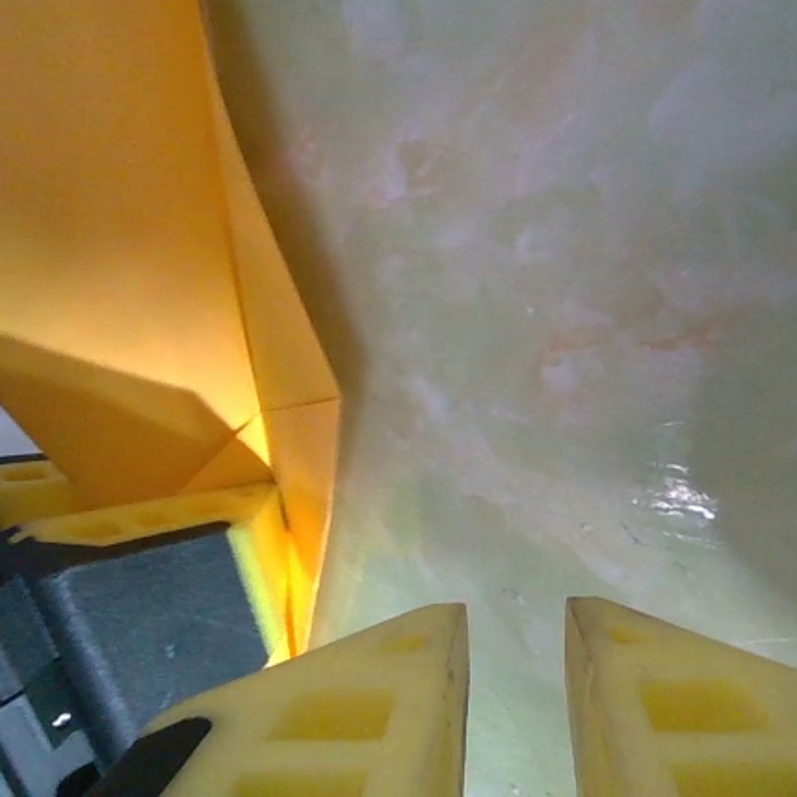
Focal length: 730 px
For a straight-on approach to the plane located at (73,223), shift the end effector 0.094 m left and 0.033 m up.
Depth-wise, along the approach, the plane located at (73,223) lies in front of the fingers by 0.082 m.
